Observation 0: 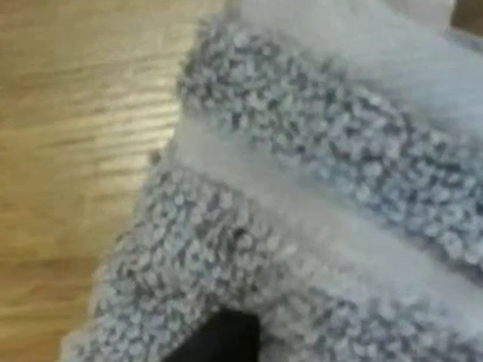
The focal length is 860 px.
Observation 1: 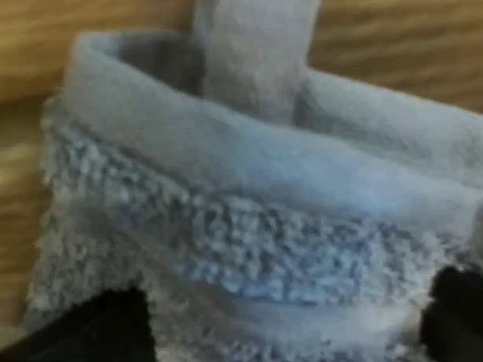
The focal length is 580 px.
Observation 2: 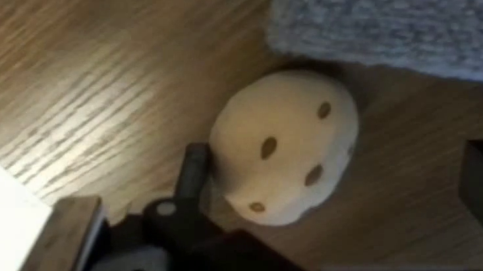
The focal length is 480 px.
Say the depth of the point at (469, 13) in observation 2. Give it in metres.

0.123

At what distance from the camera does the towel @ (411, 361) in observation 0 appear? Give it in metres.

0.120

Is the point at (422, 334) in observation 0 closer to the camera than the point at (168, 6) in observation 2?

Yes

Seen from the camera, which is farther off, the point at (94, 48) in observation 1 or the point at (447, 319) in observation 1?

point at (447, 319) in observation 1

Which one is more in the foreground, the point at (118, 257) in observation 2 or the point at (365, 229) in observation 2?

point at (118, 257) in observation 2

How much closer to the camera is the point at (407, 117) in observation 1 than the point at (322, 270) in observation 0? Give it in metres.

0.021

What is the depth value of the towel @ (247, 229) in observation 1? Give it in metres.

0.123

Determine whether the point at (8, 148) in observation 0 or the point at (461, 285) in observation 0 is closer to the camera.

point at (461, 285) in observation 0

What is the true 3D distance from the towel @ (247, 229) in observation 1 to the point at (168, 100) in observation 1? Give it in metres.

0.032

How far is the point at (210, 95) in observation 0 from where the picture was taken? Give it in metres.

0.165

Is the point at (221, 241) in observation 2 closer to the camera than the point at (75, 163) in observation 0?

Yes

